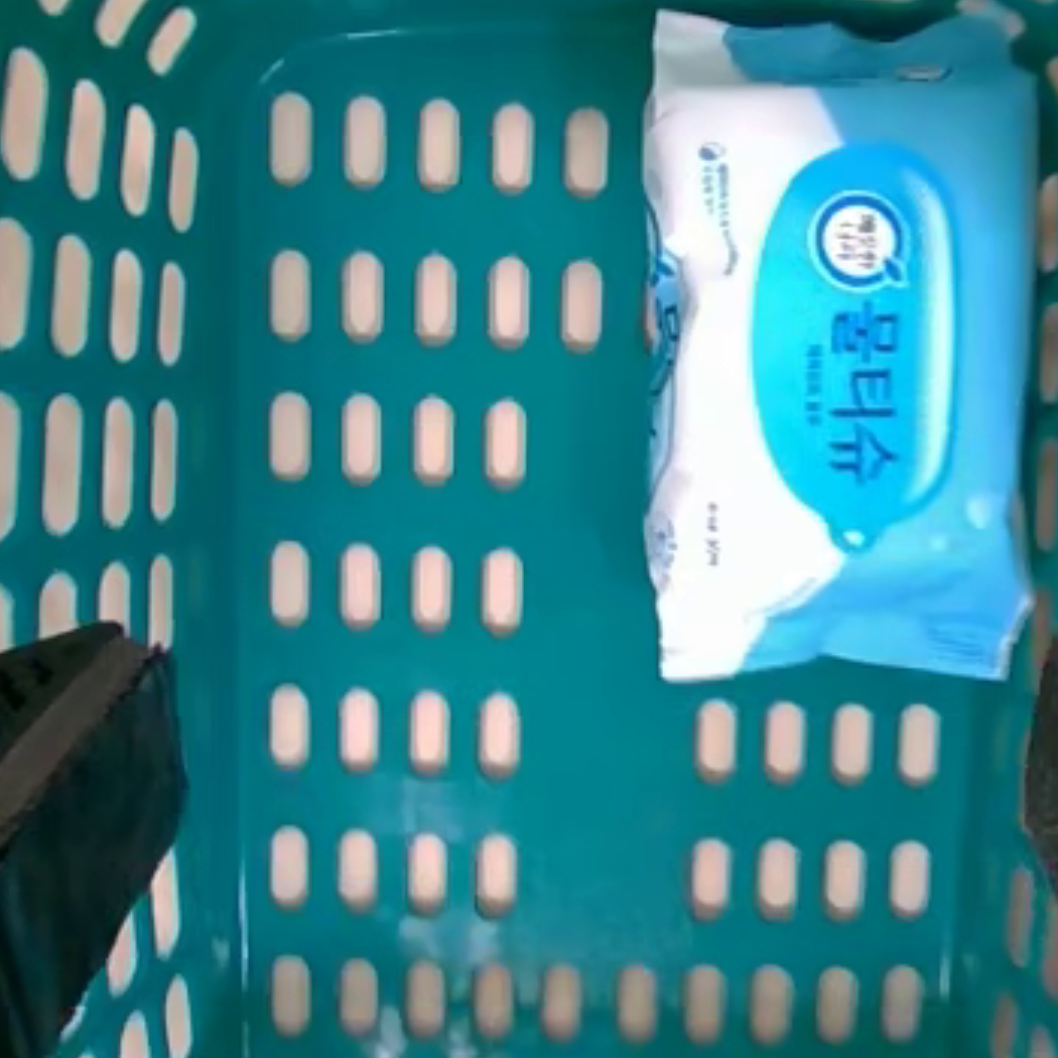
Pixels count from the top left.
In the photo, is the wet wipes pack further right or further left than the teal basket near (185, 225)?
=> right
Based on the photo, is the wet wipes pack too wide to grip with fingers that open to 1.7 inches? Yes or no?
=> Yes.
